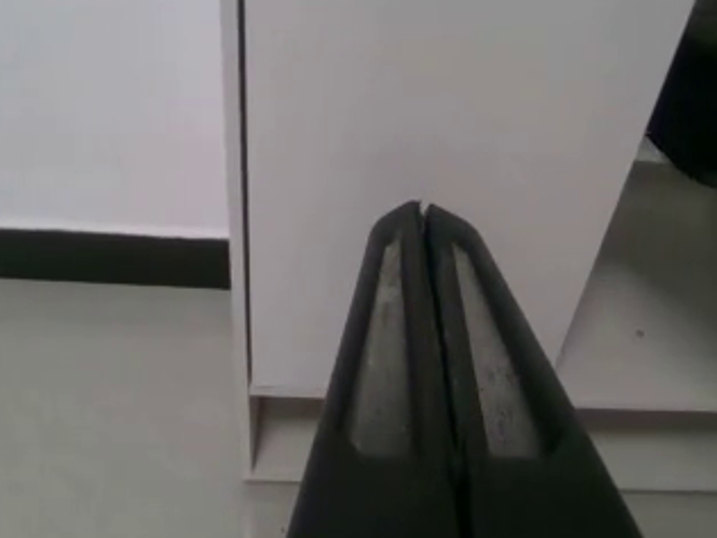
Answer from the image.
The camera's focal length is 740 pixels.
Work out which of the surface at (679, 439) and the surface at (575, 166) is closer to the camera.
the surface at (575, 166)

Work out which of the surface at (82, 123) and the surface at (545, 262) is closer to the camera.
the surface at (545, 262)

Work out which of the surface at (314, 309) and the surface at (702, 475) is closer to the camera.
the surface at (314, 309)

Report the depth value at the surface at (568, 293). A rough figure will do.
0.52 meters

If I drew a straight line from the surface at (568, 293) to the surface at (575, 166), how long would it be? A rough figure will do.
0.11 meters

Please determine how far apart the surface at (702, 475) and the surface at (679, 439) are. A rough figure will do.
0.04 meters

